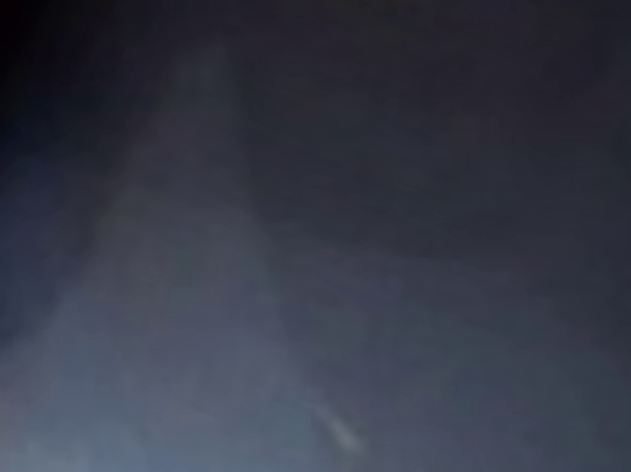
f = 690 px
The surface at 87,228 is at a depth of 7.0cm.
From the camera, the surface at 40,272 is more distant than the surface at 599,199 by 2.5cm.
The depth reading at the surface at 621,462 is 5.7cm.
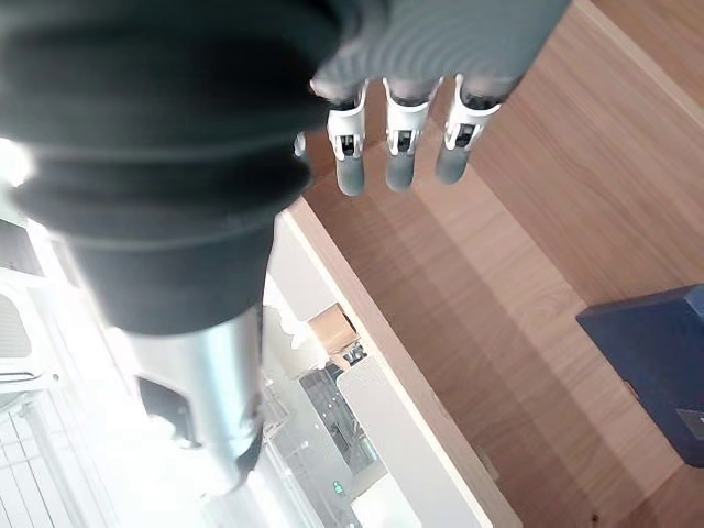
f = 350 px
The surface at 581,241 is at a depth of 38.2cm.
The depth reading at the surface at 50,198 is 5.2cm.
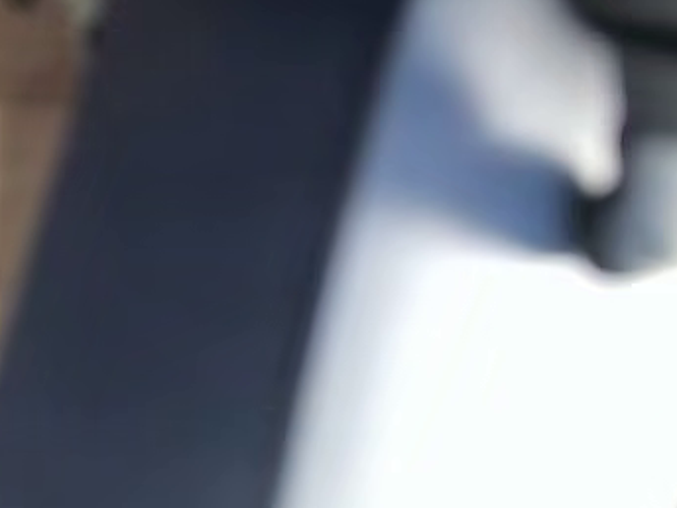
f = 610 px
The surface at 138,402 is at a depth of 7.0cm.
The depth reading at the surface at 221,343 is 6.8cm.
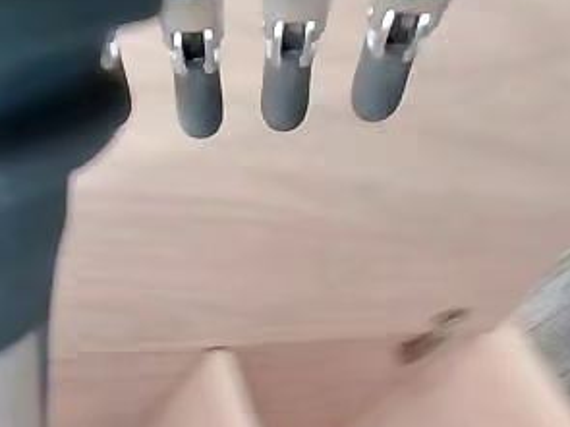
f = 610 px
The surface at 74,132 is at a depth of 6.9cm.
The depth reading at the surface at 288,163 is 40.2cm.
